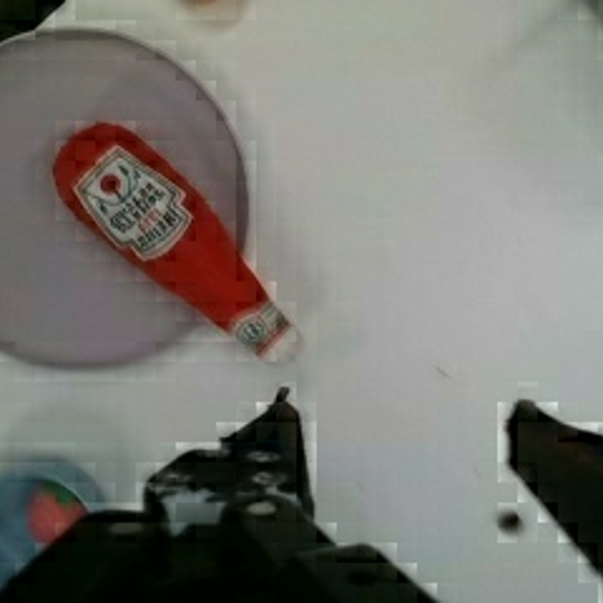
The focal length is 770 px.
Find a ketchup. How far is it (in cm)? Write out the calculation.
Location: (167, 237)
Edge pixels: (153, 279), (209, 211)
Size in pixels = sqrt((209 - 153)^2 + (279 - 211)^2) = 88 px
Physical size: about 6.0 cm
Distance = focal length * physical size / size in pixels = 770 * 6.0 / 88 = 52.5 cm
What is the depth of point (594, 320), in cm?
58.9
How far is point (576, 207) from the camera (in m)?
0.583
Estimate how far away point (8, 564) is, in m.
0.541
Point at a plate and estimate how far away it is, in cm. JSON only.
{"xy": [3, 252], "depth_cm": 54.7}
